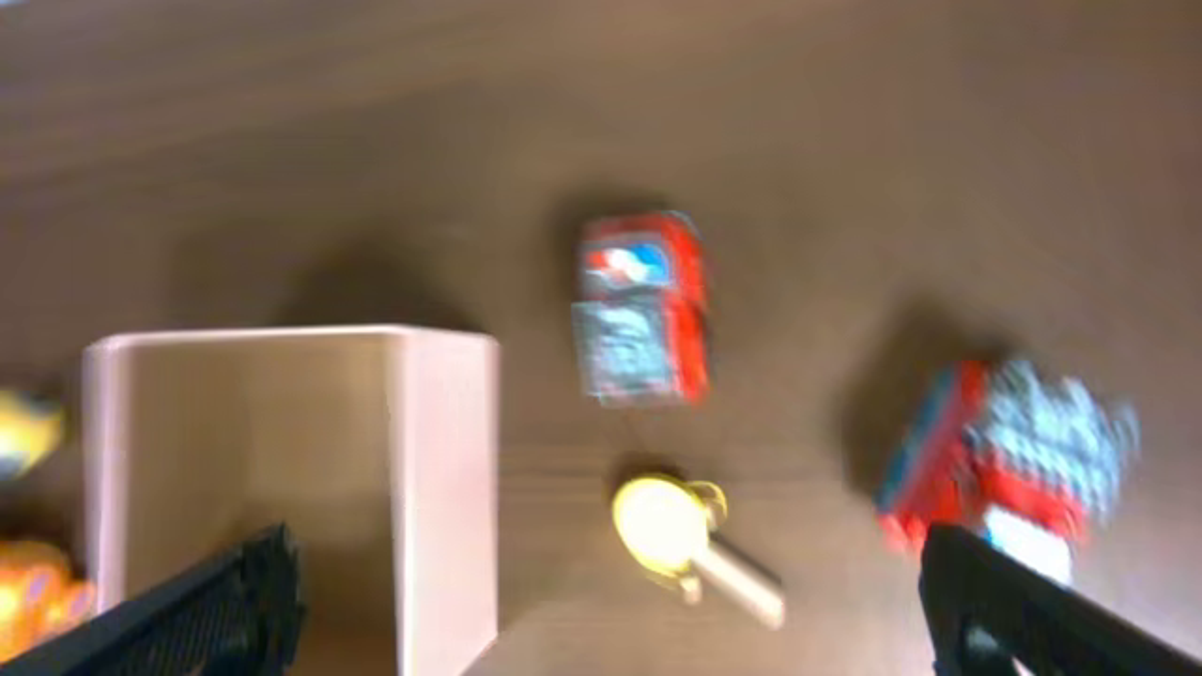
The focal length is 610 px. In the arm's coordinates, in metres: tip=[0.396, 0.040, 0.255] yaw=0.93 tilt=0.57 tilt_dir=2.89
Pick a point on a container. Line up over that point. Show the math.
Container: at (310, 429)
Going straight down, the gripper lands at: (706, 438)
Gap right in the image ~ -0.254 m
Gap up in the image ~ 0.000 m
Image right, in the arm's axes = (cos(yaw), sin(yaw)) = (cos(0.93), sin(0.93)) = (0.598, 0.802)
Image up, in the arm's axes = (-sin(yaw), cos(yaw)) = (-0.802, 0.598)
Move = gap right * image right + gap up * image up = -0.254 * (0.598, 0.802) + 0.000 * (-0.802, 0.598) = (-0.152, -0.204) m
New position = tip + move = (0.396, 0.040) + (-0.152, -0.204) = (0.244, -0.164) m
Distance to move = sqrt((-0.152)**2 + (-0.204)**2) = 0.254 m
Lined up to begin with (within 0.02 m)? 0.254 >= 0.02, so no
